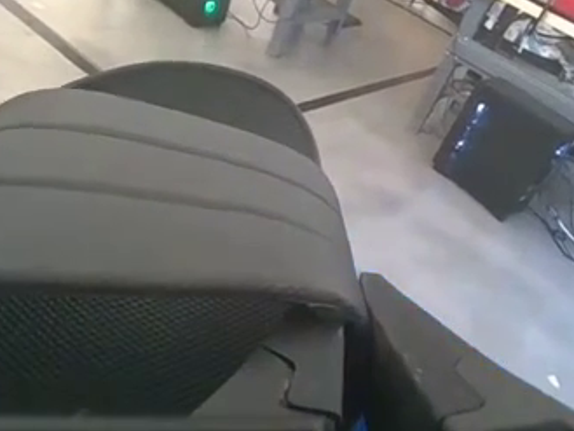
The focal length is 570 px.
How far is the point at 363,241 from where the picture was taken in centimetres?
213.9

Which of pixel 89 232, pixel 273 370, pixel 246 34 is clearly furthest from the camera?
pixel 246 34

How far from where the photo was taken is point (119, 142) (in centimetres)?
11.5

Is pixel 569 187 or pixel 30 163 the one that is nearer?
pixel 30 163

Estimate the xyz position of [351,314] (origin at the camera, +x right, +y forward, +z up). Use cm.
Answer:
(1.0, 9.1, -1.6)

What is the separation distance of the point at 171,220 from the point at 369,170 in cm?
254.1

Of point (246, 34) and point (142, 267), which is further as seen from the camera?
point (246, 34)

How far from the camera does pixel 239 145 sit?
124 millimetres

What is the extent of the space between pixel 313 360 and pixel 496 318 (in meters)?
2.16

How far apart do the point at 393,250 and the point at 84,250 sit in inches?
83.73

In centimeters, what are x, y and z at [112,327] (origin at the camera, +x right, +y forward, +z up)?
(-2.8, 9.0, -1.8)

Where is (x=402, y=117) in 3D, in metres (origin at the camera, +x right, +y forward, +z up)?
(0.652, 3.209, 0.555)

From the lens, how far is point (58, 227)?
3.71 inches

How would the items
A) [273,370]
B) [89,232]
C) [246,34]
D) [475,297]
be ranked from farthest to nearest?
[246,34] > [475,297] > [89,232] > [273,370]

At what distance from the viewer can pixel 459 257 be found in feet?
7.51

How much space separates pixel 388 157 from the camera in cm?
276.2

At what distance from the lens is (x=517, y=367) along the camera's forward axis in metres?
1.89

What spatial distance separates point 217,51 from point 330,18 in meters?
0.89

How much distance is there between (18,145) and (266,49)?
3.32 metres

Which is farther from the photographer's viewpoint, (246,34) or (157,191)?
(246,34)

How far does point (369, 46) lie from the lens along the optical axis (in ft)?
13.14

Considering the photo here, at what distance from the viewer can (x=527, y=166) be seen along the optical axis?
2.53m

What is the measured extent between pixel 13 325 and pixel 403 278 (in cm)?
203.0
